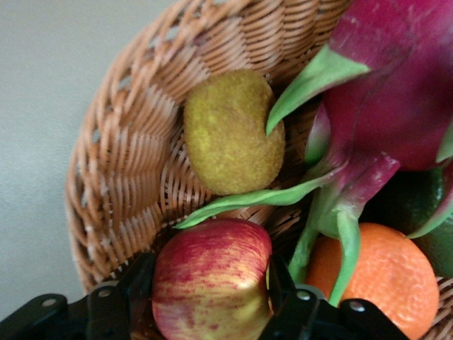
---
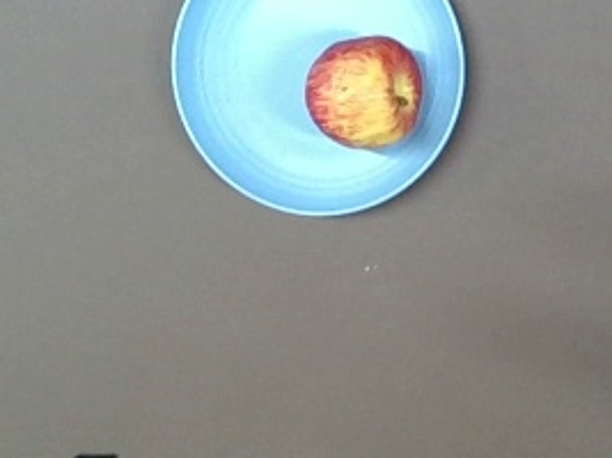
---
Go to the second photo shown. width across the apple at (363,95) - 7 cm
